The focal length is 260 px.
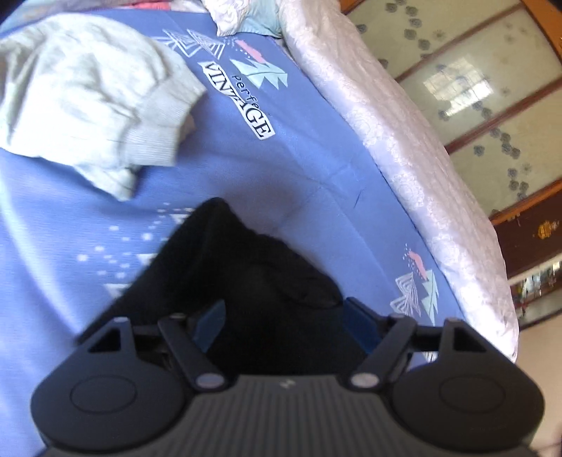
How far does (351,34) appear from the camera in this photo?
85.0cm

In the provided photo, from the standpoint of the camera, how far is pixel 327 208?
37.3 centimetres

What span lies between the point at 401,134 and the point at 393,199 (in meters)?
0.224

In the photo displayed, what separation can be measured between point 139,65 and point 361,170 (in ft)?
1.458

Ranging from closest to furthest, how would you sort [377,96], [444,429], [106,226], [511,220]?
[444,429] < [106,226] < [377,96] < [511,220]

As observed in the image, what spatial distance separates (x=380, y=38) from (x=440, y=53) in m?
0.437

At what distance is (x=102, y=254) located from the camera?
0.156 meters

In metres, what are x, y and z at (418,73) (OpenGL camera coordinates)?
(0.902, 1.154, -1.373)

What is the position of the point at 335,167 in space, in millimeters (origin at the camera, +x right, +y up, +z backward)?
(81, 126, -440)

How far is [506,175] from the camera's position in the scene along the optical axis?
1396 millimetres

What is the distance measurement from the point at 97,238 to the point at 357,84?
25.98 inches

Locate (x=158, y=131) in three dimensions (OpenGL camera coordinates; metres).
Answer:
(-0.100, 0.084, -0.172)

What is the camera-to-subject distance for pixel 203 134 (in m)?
0.270

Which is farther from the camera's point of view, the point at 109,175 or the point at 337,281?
the point at 337,281

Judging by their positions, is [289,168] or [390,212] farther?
[390,212]

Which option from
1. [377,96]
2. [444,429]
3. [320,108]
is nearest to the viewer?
[444,429]

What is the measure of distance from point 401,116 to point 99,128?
0.885 metres

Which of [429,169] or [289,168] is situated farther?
[429,169]

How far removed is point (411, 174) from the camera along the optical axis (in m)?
0.574

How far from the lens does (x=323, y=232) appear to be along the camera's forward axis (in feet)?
1.132

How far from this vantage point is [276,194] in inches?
12.34

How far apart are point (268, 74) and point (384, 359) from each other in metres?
0.512

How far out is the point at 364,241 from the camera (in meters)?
0.408
